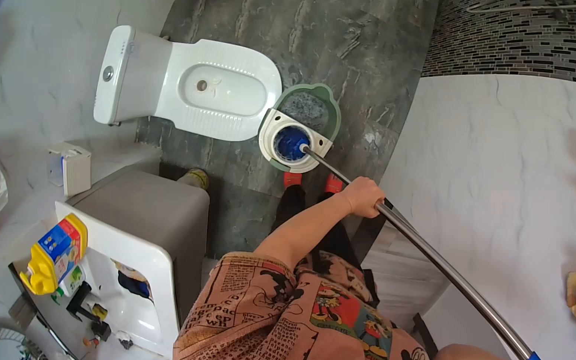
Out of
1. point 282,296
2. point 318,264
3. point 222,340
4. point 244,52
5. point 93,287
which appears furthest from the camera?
point 244,52

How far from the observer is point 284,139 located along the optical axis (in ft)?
3.03

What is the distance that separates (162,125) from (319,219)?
109.6cm

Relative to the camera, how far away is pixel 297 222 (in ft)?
1.35

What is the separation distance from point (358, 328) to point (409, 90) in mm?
1251

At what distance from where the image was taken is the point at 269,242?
0.35 metres

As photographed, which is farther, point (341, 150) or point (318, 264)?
point (341, 150)

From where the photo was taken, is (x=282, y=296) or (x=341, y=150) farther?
(x=341, y=150)

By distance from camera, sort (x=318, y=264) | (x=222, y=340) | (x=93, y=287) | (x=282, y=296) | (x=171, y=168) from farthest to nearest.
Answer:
(x=171, y=168) → (x=93, y=287) → (x=318, y=264) → (x=282, y=296) → (x=222, y=340)

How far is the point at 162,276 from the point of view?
0.51m

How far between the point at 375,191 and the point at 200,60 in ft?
2.99

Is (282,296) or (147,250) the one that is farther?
(147,250)

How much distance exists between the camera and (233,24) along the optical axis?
94.7 cm

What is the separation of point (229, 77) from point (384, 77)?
0.80 meters

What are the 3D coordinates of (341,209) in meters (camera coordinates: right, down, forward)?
(0.114, 0.064, 0.484)

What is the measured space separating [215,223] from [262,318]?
4.029ft

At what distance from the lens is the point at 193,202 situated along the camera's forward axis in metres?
0.83

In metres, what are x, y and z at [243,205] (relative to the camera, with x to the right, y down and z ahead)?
(-0.257, 0.145, 1.311)

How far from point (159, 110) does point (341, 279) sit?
104.0 centimetres

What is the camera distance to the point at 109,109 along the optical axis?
60.9 centimetres

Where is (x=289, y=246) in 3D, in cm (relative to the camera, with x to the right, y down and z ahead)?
(0.1, 10.5, 35.0)

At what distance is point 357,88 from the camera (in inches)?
43.38

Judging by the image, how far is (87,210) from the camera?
46.20 inches
